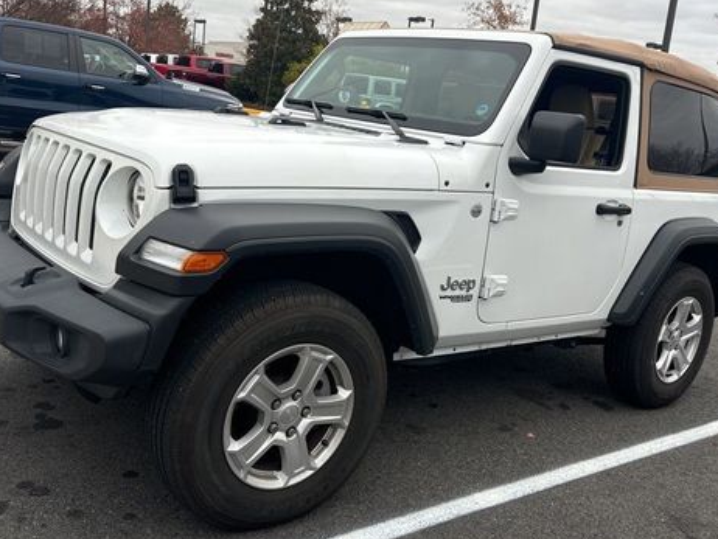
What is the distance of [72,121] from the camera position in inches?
131

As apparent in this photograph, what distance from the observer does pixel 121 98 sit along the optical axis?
34.2 ft

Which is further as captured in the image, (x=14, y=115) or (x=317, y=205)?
(x=14, y=115)

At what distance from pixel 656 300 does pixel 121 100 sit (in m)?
8.06

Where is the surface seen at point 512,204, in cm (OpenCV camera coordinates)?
(63, -27, 336)

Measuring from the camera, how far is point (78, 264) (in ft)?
9.31

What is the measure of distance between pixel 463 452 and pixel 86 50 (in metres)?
8.42

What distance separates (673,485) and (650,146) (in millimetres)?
1628

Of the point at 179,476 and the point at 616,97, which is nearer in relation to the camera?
the point at 179,476

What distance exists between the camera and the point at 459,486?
3.38 m

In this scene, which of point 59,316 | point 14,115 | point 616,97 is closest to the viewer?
point 59,316

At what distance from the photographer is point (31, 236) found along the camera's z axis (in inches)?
127

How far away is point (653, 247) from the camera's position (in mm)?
4111

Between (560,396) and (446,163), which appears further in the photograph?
(560,396)

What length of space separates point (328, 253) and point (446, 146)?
2.53ft

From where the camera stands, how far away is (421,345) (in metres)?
3.11

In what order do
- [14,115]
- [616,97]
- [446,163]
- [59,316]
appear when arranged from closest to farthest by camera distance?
[59,316] < [446,163] < [616,97] < [14,115]

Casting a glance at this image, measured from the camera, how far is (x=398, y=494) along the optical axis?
10.7 ft

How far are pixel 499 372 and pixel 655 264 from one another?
3.85 ft

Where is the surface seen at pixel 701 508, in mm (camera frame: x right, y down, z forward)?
(1413, 985, 3401)

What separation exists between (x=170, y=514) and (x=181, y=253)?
1.04m

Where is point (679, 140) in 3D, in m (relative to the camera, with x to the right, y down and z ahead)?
(1.69, -0.68, 4.27)

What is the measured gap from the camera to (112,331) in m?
2.42
